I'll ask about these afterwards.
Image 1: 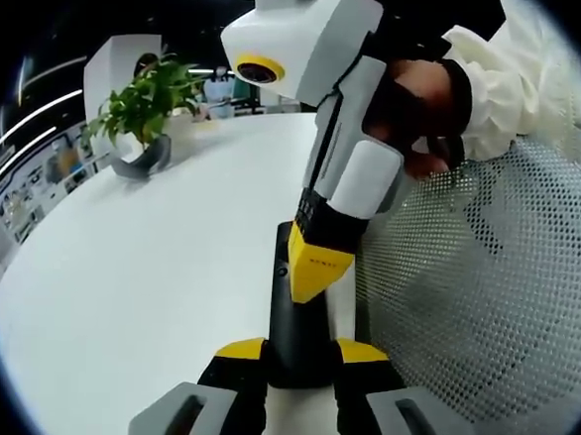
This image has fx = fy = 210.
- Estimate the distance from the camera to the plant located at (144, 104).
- 37.4 centimeters
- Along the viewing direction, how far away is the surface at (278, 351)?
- 9.6 centimeters
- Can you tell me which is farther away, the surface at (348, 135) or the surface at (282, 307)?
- the surface at (282, 307)
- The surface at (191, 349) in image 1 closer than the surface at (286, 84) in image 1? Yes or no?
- no
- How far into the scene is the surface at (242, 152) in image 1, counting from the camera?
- 48.9 centimeters
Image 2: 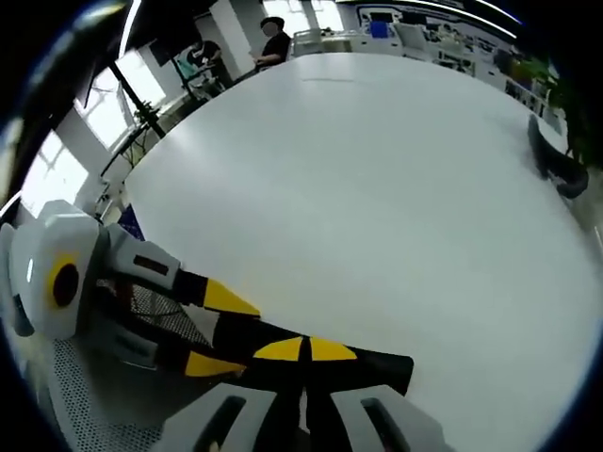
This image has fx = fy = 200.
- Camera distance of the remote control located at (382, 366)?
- 9.0 centimeters
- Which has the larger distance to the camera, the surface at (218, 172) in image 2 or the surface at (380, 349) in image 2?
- the surface at (218, 172) in image 2
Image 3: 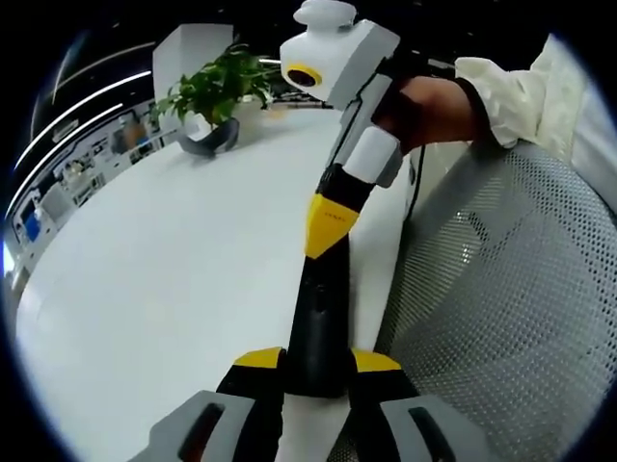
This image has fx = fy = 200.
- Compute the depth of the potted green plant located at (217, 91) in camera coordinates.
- 36.9 centimeters
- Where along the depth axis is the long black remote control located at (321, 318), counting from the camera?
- 12.5 centimeters
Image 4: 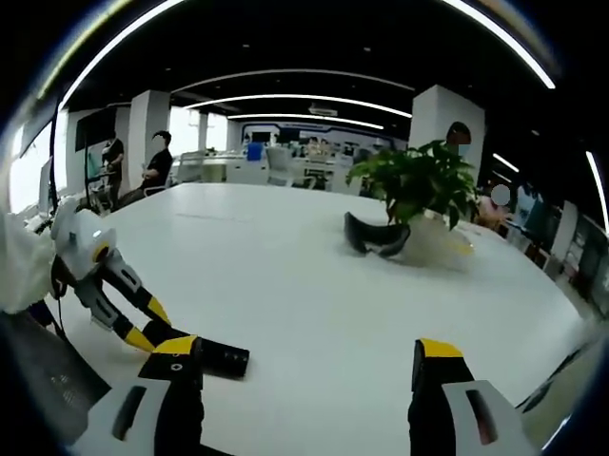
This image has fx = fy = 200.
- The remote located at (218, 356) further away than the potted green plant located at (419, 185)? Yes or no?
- no
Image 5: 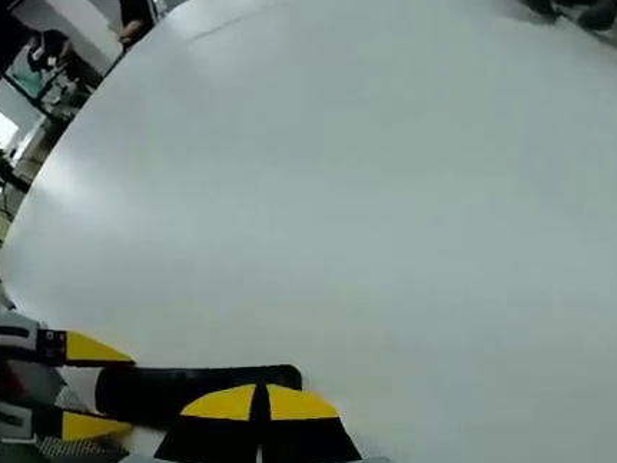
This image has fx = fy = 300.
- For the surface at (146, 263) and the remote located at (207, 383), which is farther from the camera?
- the surface at (146, 263)
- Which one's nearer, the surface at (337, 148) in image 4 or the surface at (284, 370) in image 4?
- the surface at (284, 370) in image 4
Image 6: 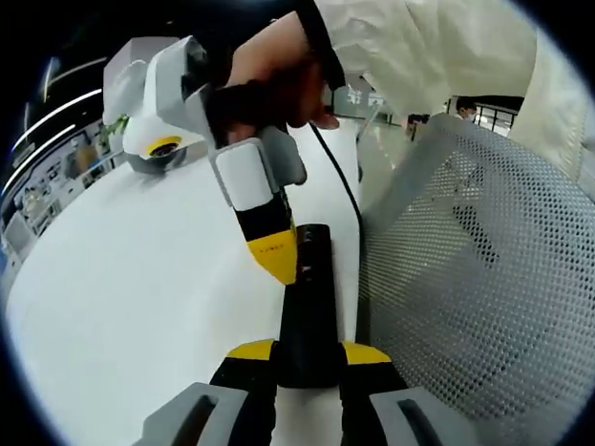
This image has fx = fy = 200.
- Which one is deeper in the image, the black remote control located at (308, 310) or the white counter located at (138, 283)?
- the white counter
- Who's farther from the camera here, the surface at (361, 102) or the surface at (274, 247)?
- the surface at (361, 102)
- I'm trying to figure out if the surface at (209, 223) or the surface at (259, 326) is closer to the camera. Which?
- the surface at (259, 326)
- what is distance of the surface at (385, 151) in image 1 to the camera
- 6.2 centimeters
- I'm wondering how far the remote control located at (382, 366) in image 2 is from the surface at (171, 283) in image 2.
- 14.0 centimeters
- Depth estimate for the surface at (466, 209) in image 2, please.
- 14.8 centimeters
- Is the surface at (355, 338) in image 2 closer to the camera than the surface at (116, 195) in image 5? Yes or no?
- yes
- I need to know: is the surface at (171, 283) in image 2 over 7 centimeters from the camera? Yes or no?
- yes
